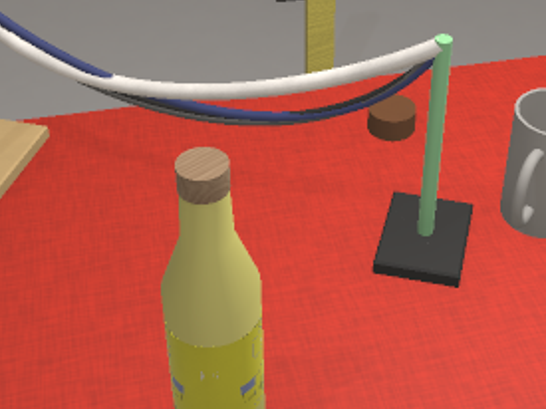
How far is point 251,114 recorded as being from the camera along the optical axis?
0.796 metres

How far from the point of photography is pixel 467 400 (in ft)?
2.347

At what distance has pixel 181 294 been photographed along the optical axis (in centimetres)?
59.4

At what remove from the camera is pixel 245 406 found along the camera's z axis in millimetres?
656

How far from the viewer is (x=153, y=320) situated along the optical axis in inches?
30.81
